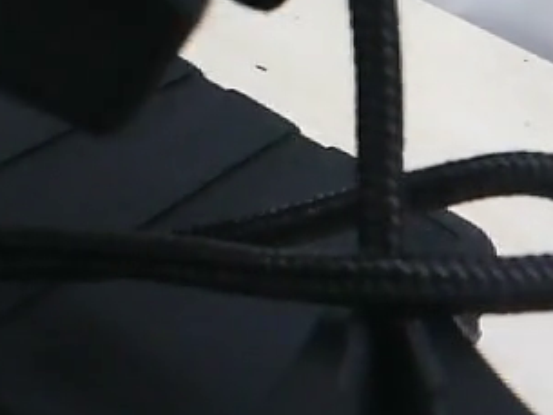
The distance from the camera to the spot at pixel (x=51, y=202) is 23.1 cm.
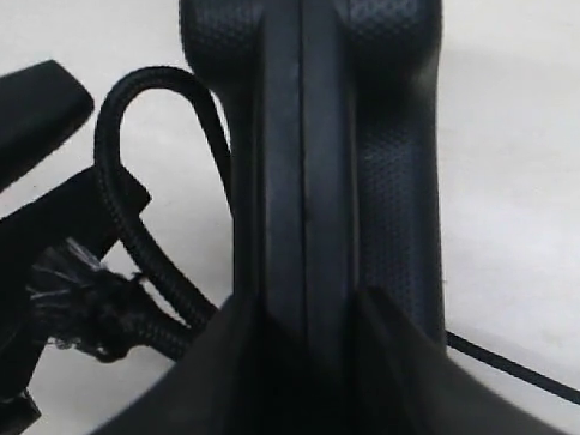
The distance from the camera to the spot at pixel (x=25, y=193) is 35.6 cm.
